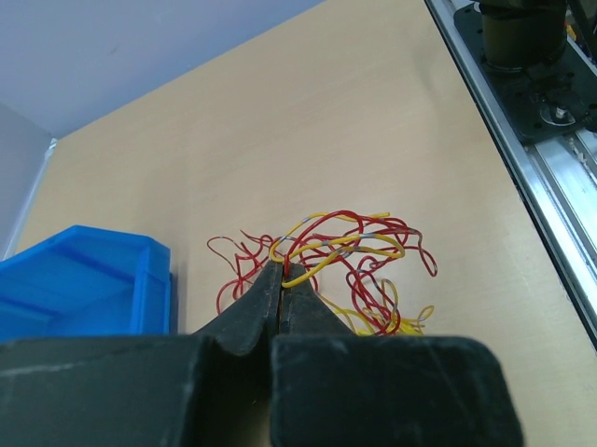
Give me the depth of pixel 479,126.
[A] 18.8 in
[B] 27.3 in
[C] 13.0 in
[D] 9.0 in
C

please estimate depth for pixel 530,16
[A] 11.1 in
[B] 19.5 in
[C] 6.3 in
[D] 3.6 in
A

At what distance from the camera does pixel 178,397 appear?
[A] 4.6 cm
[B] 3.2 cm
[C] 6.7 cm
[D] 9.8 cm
B

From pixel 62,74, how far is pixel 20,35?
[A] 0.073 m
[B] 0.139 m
A

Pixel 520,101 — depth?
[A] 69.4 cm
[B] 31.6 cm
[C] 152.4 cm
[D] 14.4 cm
B

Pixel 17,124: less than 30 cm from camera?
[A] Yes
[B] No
B

